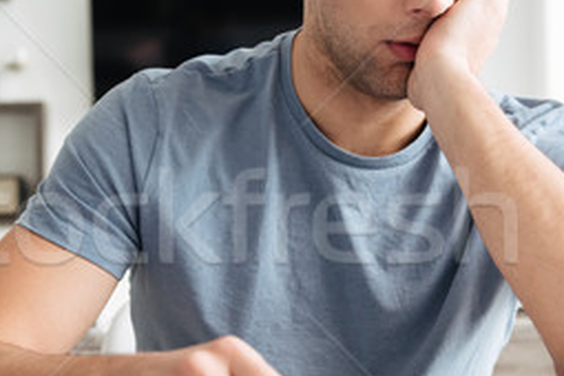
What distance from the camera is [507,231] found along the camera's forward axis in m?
1.03

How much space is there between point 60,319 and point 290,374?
0.87ft

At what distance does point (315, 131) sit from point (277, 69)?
11 centimetres

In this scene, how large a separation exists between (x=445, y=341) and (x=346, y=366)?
0.11 m

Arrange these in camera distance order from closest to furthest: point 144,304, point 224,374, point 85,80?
point 224,374
point 144,304
point 85,80

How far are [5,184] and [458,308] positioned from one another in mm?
3668

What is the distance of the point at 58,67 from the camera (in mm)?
4762

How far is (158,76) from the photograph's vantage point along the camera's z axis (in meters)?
1.33

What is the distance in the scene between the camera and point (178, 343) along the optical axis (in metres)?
1.25

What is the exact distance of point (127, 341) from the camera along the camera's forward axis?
2049 millimetres

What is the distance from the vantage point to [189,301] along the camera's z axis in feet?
3.98

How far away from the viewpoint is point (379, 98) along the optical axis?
1271 millimetres

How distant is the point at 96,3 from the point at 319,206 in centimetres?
361

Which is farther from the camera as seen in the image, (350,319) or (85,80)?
(85,80)

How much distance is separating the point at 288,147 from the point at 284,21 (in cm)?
355

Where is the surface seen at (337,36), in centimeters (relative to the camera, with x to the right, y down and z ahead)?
(6, -18, 128)

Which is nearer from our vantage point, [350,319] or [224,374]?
[224,374]

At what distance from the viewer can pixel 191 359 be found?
65 centimetres

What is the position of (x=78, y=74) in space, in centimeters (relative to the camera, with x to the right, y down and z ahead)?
(-91, -51, 476)

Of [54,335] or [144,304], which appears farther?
[144,304]

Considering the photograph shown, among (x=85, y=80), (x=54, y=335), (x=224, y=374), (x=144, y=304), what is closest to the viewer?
(x=224, y=374)

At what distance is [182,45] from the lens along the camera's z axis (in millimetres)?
4736

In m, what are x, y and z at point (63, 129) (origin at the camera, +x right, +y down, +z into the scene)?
(-0.98, -0.26, 4.77)
